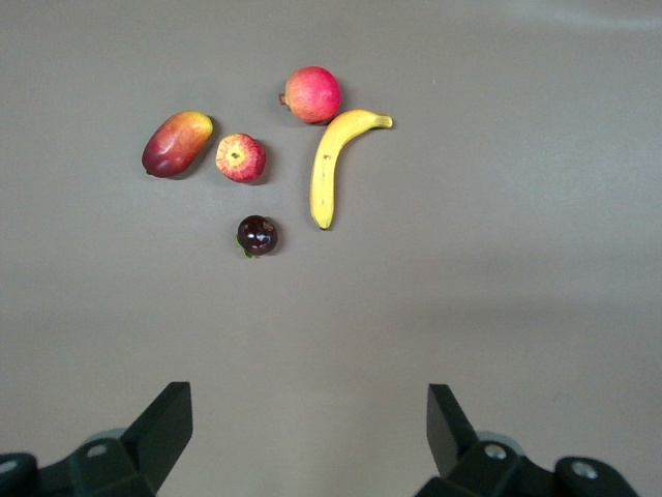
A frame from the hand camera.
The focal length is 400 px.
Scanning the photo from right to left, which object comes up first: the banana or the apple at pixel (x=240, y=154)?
the banana
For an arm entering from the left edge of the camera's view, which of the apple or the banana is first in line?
the apple
